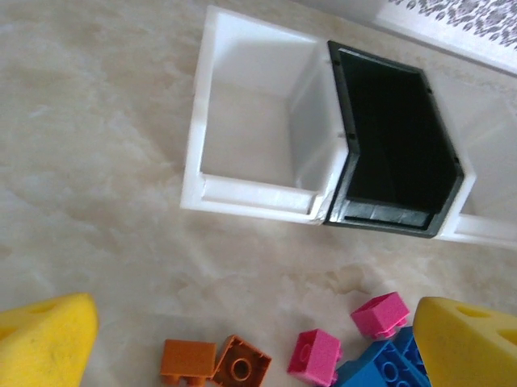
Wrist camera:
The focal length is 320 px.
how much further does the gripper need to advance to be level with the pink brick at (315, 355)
The axial distance from the jaws to the pink brick at (315, 355) is 7.7 cm.
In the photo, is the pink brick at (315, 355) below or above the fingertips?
The pink brick at (315, 355) appears below the fingertips in the photo.
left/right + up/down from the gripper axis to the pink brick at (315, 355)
Aligning the claw with the pink brick at (315, 355) in the gripper's frame takes 4.1 cm to the right and 12.0 cm down.
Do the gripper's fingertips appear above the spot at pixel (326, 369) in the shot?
Yes.
